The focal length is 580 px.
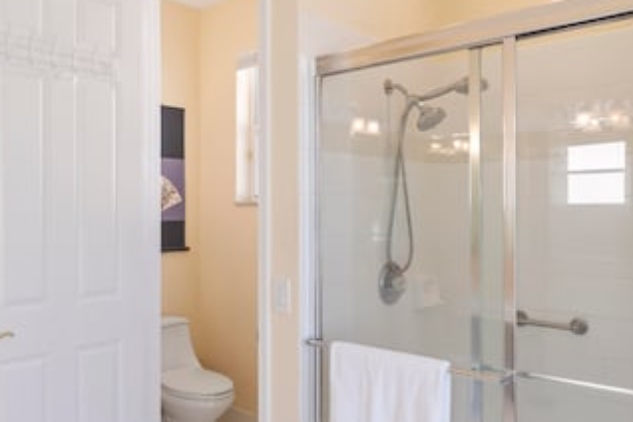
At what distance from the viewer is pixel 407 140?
209cm

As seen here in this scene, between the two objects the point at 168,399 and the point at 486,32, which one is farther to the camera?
the point at 168,399

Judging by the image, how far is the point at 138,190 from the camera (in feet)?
8.01

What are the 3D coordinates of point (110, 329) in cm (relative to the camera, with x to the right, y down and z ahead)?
(-86, 49, 233)

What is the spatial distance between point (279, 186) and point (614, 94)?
3.55ft

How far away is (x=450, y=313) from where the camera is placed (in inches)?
75.7

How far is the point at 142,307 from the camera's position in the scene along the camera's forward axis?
8.07 ft

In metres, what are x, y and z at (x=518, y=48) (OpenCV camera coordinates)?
(0.56, -0.46, 1.69)

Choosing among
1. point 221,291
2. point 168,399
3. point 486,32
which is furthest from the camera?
point 221,291

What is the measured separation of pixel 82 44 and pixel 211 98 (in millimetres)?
1439

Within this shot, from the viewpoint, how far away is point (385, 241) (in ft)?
6.90

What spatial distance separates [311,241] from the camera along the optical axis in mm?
2015

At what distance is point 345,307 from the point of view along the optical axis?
6.76 ft

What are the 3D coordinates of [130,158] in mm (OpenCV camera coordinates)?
(-800, -225, 2401)

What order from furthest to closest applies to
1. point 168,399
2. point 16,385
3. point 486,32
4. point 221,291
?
point 221,291 → point 168,399 → point 16,385 → point 486,32

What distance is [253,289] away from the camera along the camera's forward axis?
3378mm

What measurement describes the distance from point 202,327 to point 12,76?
208cm

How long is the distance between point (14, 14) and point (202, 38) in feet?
5.77

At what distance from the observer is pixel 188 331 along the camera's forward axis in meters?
3.33

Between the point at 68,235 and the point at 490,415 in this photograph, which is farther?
the point at 68,235

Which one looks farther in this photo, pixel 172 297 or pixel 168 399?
pixel 172 297

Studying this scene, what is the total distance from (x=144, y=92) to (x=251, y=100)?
1010 millimetres

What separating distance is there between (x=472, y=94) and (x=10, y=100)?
159cm
